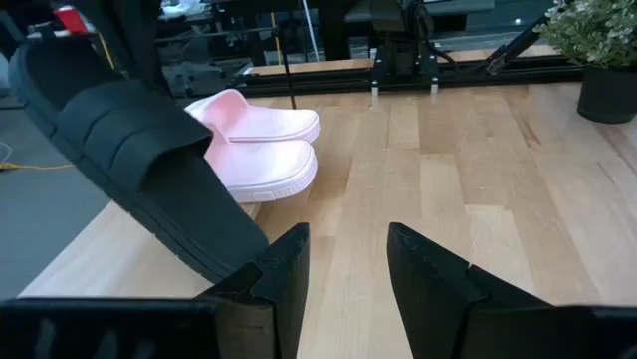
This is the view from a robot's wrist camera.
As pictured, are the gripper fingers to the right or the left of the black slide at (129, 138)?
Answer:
right
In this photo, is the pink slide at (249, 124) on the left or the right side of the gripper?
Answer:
left
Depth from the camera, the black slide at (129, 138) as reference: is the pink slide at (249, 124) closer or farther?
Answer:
farther
